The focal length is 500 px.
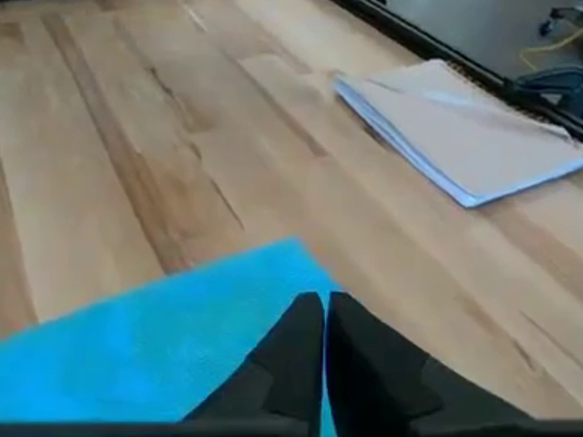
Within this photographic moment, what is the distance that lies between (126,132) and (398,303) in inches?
9.49

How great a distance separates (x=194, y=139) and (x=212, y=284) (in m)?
0.151

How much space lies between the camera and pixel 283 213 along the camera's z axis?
0.329 metres

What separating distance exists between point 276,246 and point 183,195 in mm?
79

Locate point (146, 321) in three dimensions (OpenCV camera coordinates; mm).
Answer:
(-73, 52, 249)

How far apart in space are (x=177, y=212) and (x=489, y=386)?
206 millimetres

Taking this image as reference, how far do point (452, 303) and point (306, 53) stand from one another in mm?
329

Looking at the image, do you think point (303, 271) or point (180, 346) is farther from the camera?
point (303, 271)

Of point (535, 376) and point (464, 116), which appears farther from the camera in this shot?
point (464, 116)

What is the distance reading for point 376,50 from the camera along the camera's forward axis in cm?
54.3

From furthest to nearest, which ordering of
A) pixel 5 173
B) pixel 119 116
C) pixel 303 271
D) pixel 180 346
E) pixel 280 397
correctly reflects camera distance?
pixel 119 116
pixel 5 173
pixel 303 271
pixel 180 346
pixel 280 397

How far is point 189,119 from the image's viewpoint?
1.328ft

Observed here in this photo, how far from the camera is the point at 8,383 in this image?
216mm

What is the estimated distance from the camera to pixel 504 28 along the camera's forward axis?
2.807 meters

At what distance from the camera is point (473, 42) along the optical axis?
262.8 centimetres

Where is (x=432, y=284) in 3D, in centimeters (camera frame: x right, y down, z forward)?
(8.3, 3.9, 29.7)

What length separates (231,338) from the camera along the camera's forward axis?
24.7cm

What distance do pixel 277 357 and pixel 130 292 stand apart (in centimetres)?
20.8

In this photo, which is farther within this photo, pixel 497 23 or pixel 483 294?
pixel 497 23

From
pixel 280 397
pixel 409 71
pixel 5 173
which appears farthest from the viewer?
pixel 409 71

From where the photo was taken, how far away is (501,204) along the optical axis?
35.7cm

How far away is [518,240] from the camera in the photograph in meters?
0.331

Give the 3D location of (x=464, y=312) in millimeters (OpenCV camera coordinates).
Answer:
(98, 54, 285)
